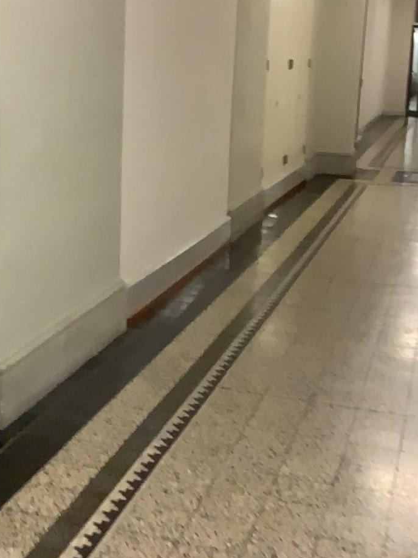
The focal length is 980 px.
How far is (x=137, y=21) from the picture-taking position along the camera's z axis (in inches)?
186

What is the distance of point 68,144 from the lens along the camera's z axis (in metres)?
4.29

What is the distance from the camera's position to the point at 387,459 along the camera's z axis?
150 inches

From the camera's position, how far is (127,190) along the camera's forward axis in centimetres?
489

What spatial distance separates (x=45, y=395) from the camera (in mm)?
4237

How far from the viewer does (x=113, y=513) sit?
10.6 feet

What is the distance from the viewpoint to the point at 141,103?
16.1 ft

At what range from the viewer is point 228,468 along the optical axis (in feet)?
12.0

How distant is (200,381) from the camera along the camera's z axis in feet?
14.9
